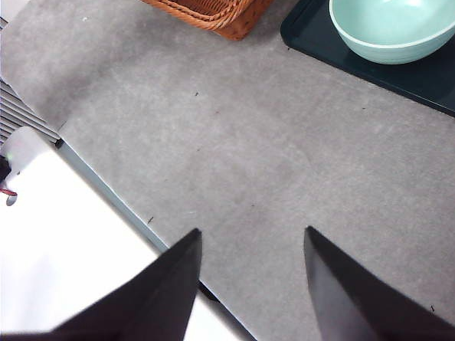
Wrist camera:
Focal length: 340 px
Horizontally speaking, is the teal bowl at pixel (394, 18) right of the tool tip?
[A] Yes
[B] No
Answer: A
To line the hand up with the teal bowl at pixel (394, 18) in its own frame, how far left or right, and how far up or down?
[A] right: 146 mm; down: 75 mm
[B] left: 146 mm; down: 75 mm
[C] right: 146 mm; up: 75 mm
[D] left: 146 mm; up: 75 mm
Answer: C
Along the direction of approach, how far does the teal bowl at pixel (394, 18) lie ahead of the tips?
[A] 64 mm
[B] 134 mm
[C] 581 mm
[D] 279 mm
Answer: D
